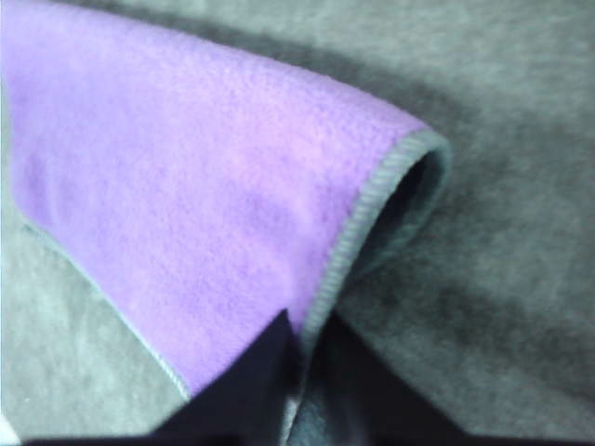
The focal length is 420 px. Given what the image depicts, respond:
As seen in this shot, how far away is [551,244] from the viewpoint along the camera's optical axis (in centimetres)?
8.9

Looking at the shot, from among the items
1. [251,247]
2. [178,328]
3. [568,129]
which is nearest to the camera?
[568,129]

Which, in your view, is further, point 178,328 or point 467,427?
point 178,328

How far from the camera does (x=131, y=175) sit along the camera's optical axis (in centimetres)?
16.8

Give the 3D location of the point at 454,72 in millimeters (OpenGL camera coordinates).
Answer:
(34, 35, -97)

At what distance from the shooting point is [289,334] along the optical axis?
0.350 feet

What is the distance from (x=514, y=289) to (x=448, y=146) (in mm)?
35

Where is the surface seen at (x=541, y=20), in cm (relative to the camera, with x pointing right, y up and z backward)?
(4.8, 4.1, -8.6)

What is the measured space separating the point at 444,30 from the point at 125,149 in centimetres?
12.7

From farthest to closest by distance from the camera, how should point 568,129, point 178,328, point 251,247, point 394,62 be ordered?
point 178,328, point 251,247, point 394,62, point 568,129

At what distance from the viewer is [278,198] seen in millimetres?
116

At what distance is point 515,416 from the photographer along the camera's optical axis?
9.7 cm

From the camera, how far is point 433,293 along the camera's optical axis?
105 mm

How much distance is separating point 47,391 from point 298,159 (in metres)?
0.262

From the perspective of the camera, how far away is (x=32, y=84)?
202 millimetres

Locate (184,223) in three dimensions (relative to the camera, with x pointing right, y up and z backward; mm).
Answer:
(-43, -1, -151)

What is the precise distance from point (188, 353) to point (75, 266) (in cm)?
9.5

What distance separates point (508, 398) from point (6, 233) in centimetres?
31.6

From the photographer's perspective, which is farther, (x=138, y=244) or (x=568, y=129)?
(x=138, y=244)

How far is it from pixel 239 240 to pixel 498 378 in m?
0.081

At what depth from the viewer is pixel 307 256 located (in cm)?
10.6

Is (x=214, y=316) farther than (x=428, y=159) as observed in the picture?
Yes

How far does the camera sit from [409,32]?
0.103m
